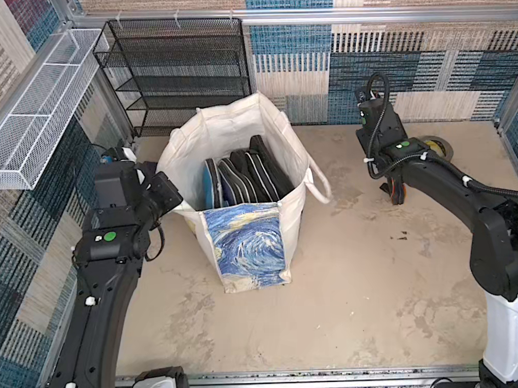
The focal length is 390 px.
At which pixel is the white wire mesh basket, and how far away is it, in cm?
(16, 155), 71.7 cm
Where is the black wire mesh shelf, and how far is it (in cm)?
(161, 70), 110.2 cm
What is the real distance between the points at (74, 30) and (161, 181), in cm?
53.3
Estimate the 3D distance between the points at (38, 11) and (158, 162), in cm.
44.9
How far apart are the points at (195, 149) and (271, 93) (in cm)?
35.7
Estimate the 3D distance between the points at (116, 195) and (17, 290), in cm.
43.2
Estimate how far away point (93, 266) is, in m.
0.502
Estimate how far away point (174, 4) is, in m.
0.944
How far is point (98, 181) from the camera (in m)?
0.550
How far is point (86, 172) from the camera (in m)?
1.039
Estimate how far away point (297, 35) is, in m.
1.027
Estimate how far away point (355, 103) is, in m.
1.214
